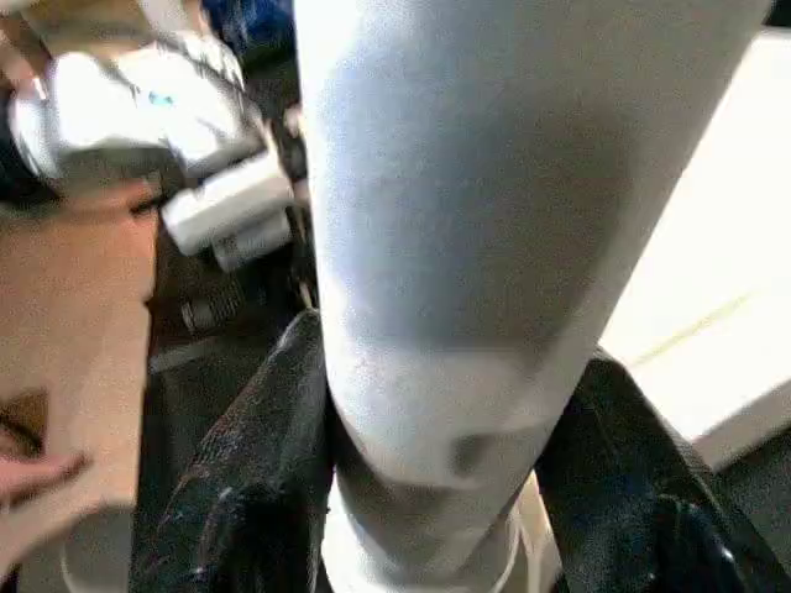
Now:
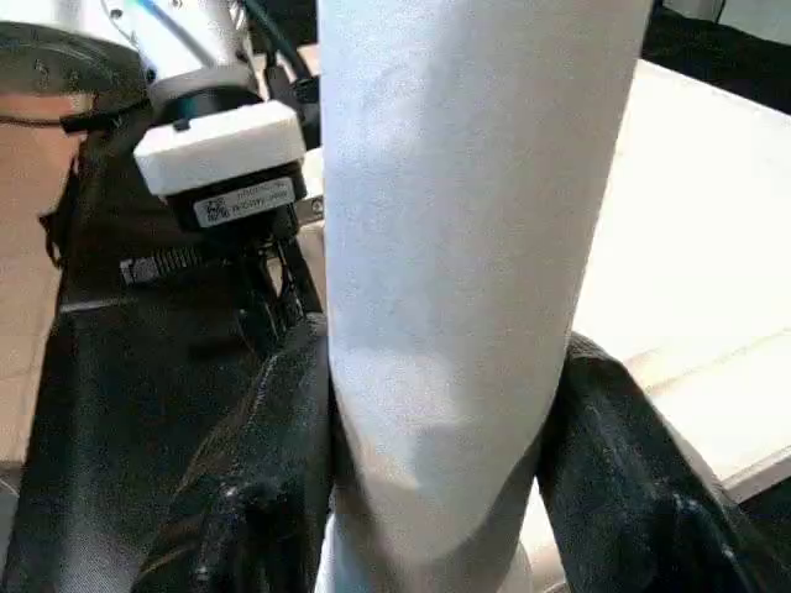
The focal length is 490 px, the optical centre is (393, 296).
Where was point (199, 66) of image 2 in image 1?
[221, 147]
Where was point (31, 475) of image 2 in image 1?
[144, 509]
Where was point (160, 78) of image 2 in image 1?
[189, 163]
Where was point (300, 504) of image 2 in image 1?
on the gripper
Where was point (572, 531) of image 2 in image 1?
on the gripper
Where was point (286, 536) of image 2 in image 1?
on the gripper
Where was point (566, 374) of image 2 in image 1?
on the gripper
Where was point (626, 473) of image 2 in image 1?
on the gripper
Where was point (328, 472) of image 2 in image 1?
on the gripper
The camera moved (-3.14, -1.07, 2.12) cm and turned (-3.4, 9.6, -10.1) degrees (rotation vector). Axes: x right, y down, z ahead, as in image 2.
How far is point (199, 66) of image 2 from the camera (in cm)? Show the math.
Match in image 1: (221, 147)
Lens distortion: small
Without the rotation = (221, 147) rotated by (3.4, -9.6, 10.1) degrees = (153, 64)
Disparity in x = 153 - 199 = -46 px
Pixels from centre = 153 - 393 = -240 px
Depth = (focal length * move right - pixels from centre * move ahead) / disparity = (490 * (-3.14) - (-240) * 2.12) / (-46) = (-1538.6 - (-508.8)) / (-46) = -1029.8 / (-46) = 22.4 cm
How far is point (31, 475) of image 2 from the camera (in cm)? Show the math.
Match in image 1: (144, 509)
Lens distortion: small
Without the rotation = (144, 509) rotated by (3.4, -9.6, 10.1) degrees = (2, 439)
Disparity in y = 439 - 475 = -36 px
Pixels from centre = 439 - 296 = 143 px
Depth = (focal length * move down - pixels from centre * move ahead) / disparity = (490 * (-1.07) - 143 * 2.12) / (-36) = (-524.3 - 303.16) / (-36) = -827.46 / (-36) = 23.0 cm
